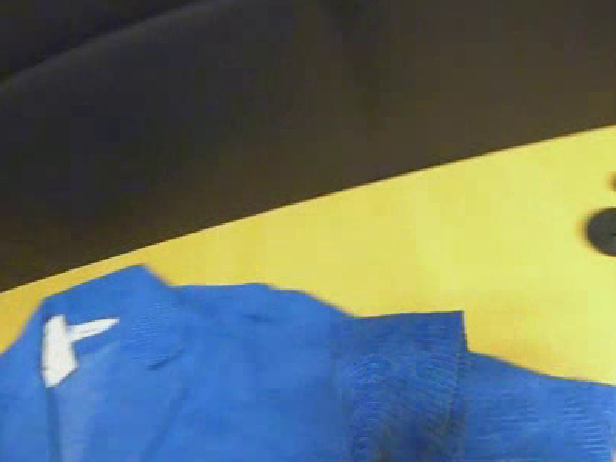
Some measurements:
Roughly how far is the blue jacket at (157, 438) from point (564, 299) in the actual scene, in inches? 10.9
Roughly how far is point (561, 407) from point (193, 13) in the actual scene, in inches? 14.8
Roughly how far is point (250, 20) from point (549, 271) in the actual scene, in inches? 11.7
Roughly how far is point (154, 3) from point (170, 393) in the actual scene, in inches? 12.4
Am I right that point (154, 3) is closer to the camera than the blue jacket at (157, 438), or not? no
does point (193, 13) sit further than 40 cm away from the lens no
